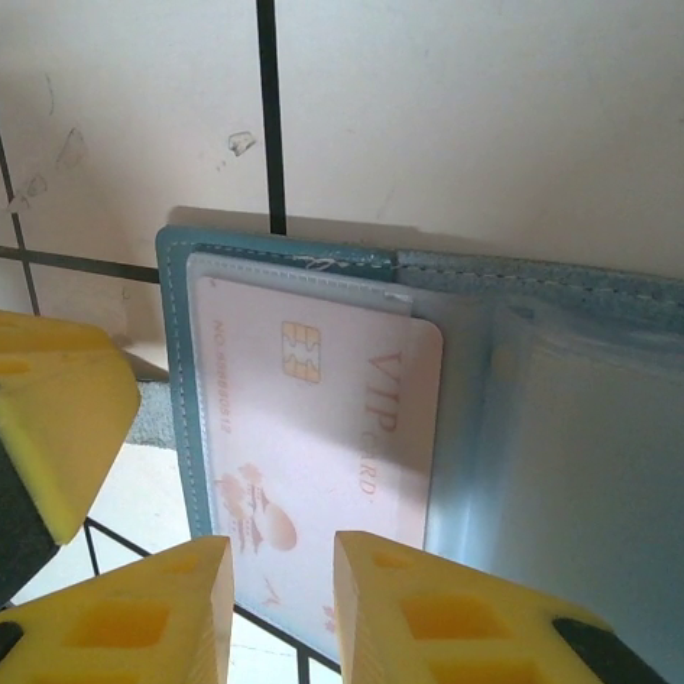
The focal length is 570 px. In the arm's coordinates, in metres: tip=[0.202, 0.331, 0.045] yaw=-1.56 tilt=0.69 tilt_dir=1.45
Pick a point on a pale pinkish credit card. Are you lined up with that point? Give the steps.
Pale pinkish credit card: at (317, 389)
Going straight down, the gripper lands at: (367, 487)
Error right in the image ≈ -0.011 m
Error up in the image ≈ 0.018 m
Image right, in the arm's axes = (cos(yaw), sin(yaw)) = (cos(-1.56), sin(-1.56)) = (0.011, -1.000)
Image up, in the arm's axes = (-sin(yaw), cos(yaw)) = (1.000, 0.011)
Move = error right × image right + error up × image up = -0.011 × (0.011, -1.000) + 0.018 × (1.000, 0.011) = (0.018, 0.011) m
Target = tip + move = (0.202, 0.331) + (0.018, 0.011) = (0.220, 0.342) m
Length of the move = √(0.018² + 0.011²) = 0.021 m
Lined up (within 0.02 m)? 0.021 ≥ 0.02, so no
